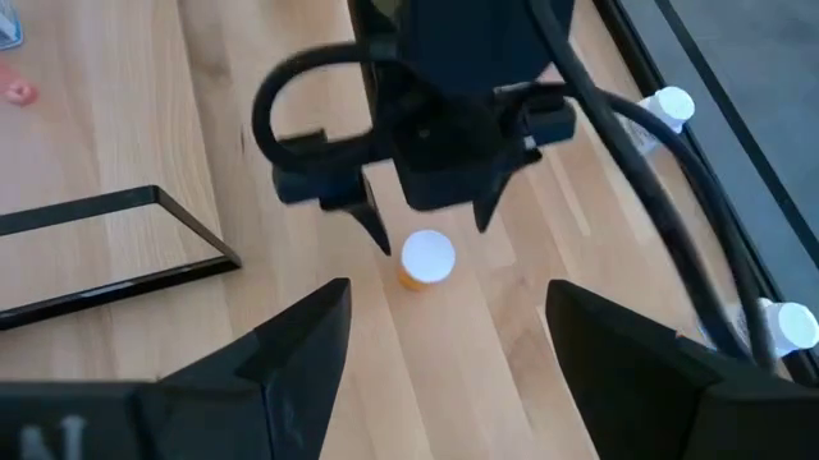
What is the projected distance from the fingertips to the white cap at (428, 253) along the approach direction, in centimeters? 22.0 centimeters
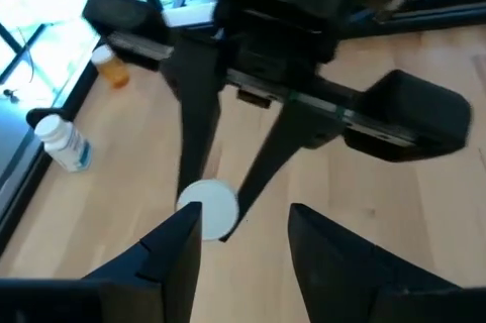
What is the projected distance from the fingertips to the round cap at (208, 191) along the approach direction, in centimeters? 3.5 centimeters
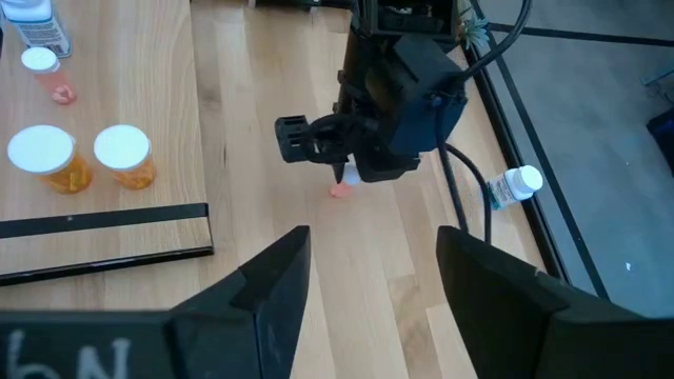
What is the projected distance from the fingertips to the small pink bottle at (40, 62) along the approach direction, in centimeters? 24.2 centimeters
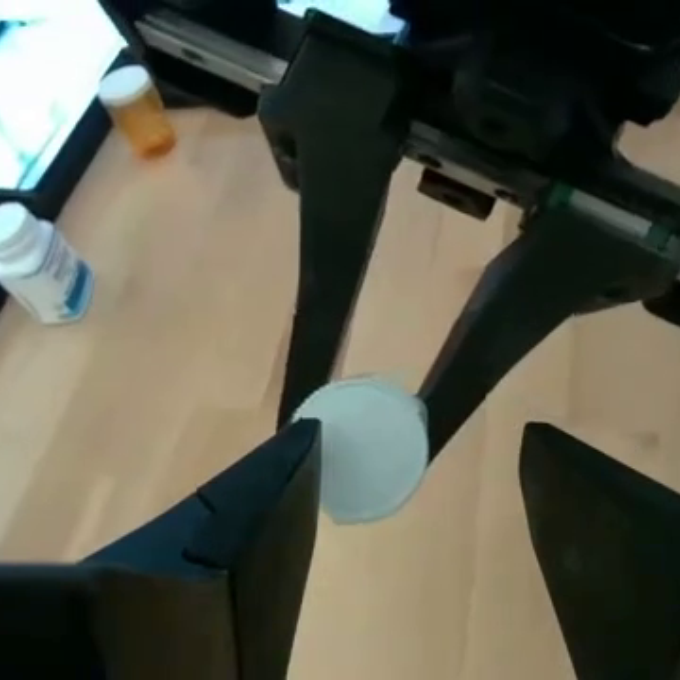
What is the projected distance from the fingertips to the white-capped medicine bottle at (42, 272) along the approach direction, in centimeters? 31.9 centimeters
